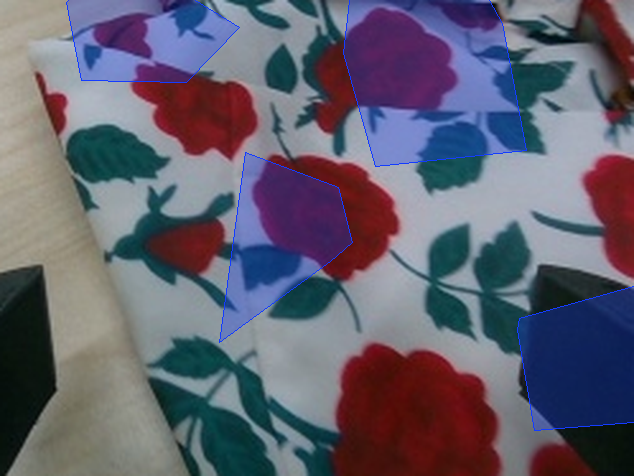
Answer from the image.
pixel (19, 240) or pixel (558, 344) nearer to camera Pixel (558, 344).
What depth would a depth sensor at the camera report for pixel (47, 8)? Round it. 15 centimeters.
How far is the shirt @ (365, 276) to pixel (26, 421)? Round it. 7 centimeters.
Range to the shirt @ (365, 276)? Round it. 12 centimeters.
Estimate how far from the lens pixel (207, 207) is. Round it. 11 centimeters.
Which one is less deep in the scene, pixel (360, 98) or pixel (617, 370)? Pixel (617, 370).
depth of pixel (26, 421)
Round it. 7 centimeters.
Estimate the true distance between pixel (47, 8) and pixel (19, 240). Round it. 8 centimeters.
